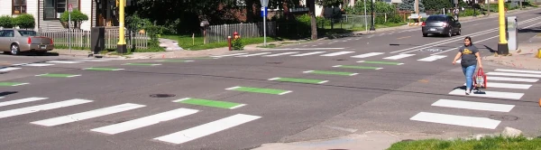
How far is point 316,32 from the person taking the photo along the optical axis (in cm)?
4119

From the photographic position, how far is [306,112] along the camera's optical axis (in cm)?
1145

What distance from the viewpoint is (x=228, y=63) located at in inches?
867

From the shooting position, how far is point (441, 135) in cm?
934

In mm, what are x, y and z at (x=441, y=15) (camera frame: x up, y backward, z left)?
(3891, -40250, -11256)

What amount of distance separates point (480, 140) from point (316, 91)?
266 inches

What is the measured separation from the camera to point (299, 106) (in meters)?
12.2

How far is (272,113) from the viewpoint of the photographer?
1134 cm

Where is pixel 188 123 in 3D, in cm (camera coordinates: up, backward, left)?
(-82, -1037, 138)

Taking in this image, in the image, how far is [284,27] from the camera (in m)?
44.0

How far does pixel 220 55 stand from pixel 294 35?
16648 mm

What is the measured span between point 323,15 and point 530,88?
49.0 metres

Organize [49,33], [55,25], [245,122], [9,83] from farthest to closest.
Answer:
[55,25], [49,33], [9,83], [245,122]

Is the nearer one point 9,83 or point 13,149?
point 13,149

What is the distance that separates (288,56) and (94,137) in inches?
663

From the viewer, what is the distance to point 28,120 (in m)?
10.7

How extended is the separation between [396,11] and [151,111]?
59.6 m

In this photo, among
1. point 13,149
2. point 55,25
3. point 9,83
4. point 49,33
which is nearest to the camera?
point 13,149

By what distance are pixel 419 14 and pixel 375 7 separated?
580 cm

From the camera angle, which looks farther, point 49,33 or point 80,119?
point 49,33

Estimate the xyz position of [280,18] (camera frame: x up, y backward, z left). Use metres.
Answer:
(4.44, -48.12, -0.82)

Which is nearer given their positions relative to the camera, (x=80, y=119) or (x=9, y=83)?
(x=80, y=119)

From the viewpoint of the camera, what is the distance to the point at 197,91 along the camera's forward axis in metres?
14.4
